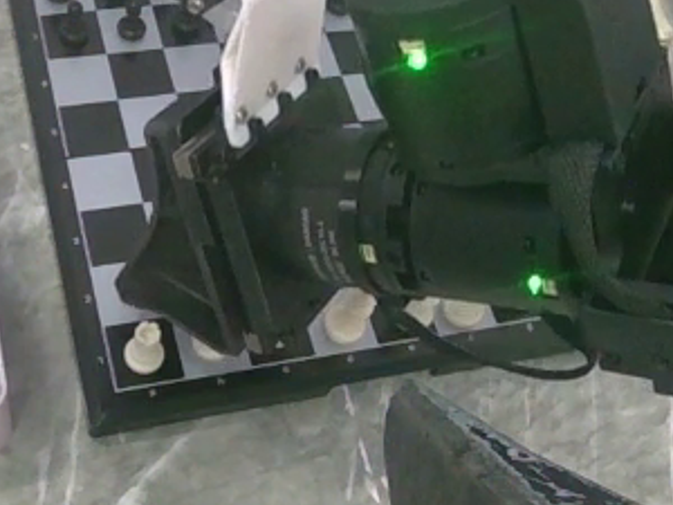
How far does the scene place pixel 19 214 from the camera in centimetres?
47.4

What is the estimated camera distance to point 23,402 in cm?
42.8

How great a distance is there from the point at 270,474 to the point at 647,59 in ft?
0.83

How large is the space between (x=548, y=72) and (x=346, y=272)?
0.11 metres

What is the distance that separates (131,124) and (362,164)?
0.21 m

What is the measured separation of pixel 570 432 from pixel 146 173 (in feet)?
0.80

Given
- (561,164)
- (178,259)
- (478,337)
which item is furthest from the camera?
(478,337)

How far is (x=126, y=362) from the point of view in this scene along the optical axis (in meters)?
0.43

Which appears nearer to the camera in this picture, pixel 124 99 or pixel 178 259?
pixel 178 259

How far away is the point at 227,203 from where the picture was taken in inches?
13.01

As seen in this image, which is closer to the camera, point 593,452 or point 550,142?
point 550,142

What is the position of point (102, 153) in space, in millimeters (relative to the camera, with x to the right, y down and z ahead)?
(-121, -51, 486)

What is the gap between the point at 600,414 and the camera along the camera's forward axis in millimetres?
505

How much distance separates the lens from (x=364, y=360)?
18.40 inches

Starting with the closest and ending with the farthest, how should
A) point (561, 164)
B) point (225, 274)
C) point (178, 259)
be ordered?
point (561, 164) < point (225, 274) < point (178, 259)

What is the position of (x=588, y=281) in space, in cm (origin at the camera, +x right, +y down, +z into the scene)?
(6.7, 0.8, 27.9)

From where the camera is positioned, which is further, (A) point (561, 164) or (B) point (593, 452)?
(B) point (593, 452)

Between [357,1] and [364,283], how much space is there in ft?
0.35

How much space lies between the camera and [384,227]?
318 mm

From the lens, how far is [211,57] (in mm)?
535

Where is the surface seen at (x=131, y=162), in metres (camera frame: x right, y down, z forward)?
(-0.106, -0.046, 0.487)

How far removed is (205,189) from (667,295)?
0.491 ft

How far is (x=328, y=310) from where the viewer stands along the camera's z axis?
0.47 meters
